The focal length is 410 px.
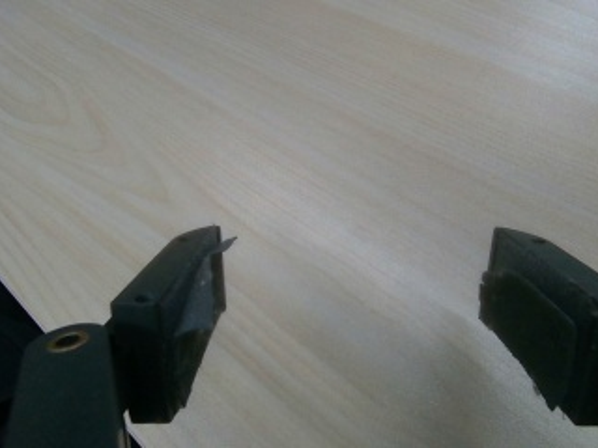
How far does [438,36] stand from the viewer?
184 millimetres

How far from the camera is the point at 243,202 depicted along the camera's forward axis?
16.1 centimetres

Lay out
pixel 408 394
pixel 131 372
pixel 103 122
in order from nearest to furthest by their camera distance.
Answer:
1. pixel 131 372
2. pixel 408 394
3. pixel 103 122

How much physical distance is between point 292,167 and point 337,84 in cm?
4.7

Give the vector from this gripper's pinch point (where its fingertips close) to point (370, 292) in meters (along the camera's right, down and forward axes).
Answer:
(0.010, 0.017, 0.024)

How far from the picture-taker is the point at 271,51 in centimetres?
19.8

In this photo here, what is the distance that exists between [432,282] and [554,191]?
2.22 inches

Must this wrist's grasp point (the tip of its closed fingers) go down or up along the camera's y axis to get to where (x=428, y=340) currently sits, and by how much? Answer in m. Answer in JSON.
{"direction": "down", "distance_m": 0.030}

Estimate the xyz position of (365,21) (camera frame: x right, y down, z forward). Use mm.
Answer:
(33, -99, 197)

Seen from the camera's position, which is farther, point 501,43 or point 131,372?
point 501,43

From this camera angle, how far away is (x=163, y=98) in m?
0.20

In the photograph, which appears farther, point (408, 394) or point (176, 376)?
point (408, 394)

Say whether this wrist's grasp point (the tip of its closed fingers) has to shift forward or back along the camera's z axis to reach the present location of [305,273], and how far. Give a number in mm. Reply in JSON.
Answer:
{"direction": "forward", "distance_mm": 31}

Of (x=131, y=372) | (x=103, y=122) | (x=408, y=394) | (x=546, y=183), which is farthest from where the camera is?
(x=103, y=122)

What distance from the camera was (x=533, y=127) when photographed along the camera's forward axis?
15.4cm

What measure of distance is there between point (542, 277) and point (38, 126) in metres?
0.22

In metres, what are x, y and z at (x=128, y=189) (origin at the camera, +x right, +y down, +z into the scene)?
(-0.072, -0.015, 0.174)

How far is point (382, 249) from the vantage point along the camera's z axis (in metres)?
0.14

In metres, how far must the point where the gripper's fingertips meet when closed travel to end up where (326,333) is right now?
0.04

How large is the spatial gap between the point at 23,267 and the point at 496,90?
0.20 m

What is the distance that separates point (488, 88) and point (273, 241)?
0.11 metres

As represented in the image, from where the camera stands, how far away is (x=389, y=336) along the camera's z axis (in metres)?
0.13

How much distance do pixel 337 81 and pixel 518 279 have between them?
129 mm

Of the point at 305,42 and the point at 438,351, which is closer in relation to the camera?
the point at 438,351

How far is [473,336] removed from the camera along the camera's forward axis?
0.407ft

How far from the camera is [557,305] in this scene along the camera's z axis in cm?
7.1

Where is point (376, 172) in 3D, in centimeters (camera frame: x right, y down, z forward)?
(3.0, -2.0, 15.7)
